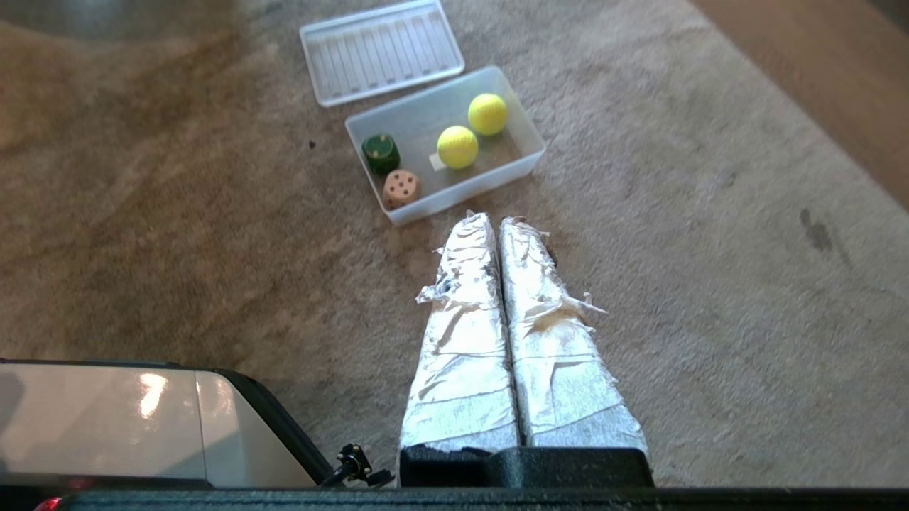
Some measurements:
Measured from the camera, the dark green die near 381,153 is 27.9 in away.
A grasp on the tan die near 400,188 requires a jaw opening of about 2.3 in.
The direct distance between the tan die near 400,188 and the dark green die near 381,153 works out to 2.7 in.
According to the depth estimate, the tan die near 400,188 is 27.3 in from the camera.
